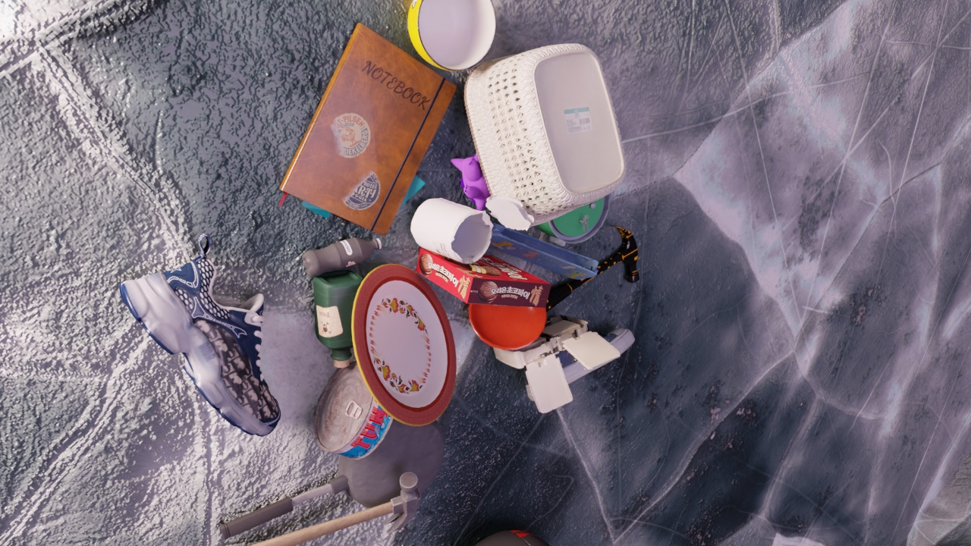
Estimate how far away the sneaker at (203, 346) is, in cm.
87.4
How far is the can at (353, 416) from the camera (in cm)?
97.3
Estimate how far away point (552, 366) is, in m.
1.06
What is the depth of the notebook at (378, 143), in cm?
93.5
